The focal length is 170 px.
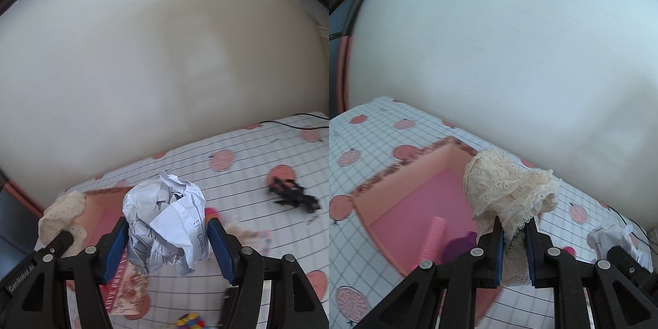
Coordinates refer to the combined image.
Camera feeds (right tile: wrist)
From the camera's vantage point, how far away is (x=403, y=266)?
19.0 centimetres

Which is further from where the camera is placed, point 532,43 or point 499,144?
point 499,144

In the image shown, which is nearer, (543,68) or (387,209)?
(387,209)

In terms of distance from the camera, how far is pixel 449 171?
36.7 cm

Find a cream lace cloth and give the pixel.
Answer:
[511,192]

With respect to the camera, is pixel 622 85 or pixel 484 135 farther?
pixel 484 135

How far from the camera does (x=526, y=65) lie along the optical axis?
410mm

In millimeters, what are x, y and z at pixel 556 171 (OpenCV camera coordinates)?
(212, 24, 525)

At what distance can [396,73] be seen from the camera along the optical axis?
0.590 meters

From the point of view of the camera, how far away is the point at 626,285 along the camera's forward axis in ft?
0.123

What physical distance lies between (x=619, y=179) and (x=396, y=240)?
2.079 feet

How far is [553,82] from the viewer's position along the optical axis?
15.84 inches

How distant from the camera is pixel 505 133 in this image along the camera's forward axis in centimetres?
53.5

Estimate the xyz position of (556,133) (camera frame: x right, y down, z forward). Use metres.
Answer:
(0.189, -0.095, 0.469)

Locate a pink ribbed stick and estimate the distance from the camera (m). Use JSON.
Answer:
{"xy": [434, 237], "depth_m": 0.223}

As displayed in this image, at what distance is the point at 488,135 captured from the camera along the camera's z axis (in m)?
0.559

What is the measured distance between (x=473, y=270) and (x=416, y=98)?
0.710m

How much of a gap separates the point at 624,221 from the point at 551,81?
52.0cm

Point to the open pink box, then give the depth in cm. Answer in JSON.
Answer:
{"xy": [411, 187], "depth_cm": 28.7}

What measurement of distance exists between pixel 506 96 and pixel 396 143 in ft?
1.132

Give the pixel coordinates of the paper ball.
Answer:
(612,238)
